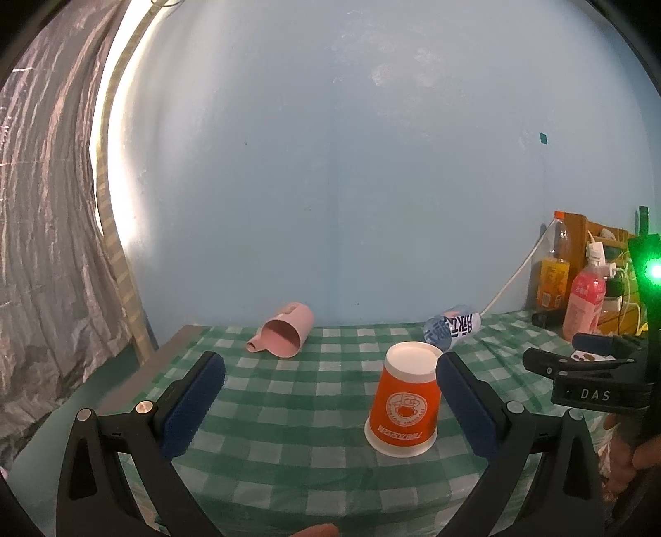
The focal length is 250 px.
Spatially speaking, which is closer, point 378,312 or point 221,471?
point 221,471

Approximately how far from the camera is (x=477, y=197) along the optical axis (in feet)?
1.54

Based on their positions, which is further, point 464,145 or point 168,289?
point 168,289

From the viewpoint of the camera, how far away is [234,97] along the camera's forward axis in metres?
0.41

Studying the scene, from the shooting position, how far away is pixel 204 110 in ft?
1.37

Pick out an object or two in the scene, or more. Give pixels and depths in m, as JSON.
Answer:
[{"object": "green checked tablecloth", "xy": [298, 413], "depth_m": 0.291}, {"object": "orange paper cup", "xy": [403, 399], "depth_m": 0.207}, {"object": "pink mug", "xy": [285, 335], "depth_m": 0.438}]

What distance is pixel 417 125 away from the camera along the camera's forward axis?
43.0cm

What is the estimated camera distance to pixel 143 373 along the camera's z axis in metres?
0.33

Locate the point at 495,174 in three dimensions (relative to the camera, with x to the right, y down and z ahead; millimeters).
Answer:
(381, -236, 452)

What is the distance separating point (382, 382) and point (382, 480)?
10.6 centimetres

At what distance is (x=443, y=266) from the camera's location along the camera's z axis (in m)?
0.51

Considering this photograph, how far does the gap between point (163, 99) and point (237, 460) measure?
0.72 metres

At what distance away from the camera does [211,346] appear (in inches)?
17.63

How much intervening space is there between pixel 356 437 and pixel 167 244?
1.778ft

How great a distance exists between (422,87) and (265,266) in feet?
1.70

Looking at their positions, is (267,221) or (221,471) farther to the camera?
(267,221)

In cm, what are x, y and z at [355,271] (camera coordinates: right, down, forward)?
(5.4, -1.3, 51.6)

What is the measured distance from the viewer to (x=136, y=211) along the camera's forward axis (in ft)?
1.55
